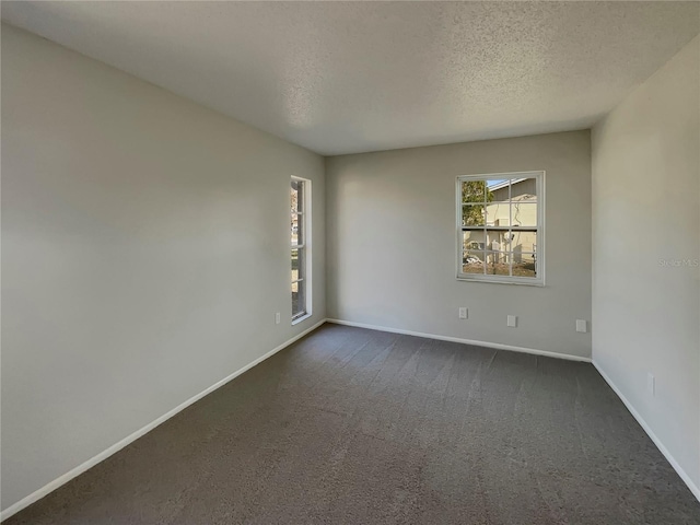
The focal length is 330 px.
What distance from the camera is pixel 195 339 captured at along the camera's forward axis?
107 inches

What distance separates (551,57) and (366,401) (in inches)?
106

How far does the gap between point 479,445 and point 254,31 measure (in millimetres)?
2785

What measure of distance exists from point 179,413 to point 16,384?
1.10m

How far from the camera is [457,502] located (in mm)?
1716

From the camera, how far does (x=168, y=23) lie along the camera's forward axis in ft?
5.30

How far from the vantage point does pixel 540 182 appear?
3.63 m

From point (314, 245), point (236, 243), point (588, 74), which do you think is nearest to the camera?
point (588, 74)

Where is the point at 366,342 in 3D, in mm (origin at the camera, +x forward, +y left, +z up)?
(4047, -209, -989)

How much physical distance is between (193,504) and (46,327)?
1232mm

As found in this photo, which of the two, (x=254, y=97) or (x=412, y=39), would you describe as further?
(x=254, y=97)

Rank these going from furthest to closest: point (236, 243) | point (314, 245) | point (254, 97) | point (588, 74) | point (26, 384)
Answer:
1. point (314, 245)
2. point (236, 243)
3. point (254, 97)
4. point (588, 74)
5. point (26, 384)

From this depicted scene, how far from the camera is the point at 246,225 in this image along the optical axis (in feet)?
10.6

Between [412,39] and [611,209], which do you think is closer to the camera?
[412,39]

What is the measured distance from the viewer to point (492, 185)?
3.89m

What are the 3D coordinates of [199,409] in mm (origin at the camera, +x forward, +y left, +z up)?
(2607, 1192, -1166)

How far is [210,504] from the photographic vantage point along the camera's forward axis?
1714 mm

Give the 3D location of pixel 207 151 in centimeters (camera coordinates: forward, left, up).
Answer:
(277, 120, 93)

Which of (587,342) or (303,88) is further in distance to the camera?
(587,342)

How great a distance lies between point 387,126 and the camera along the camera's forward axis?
10.7 ft

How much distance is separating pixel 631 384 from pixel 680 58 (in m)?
2.19

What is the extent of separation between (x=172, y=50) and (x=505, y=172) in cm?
333

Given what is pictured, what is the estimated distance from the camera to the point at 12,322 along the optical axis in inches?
65.2
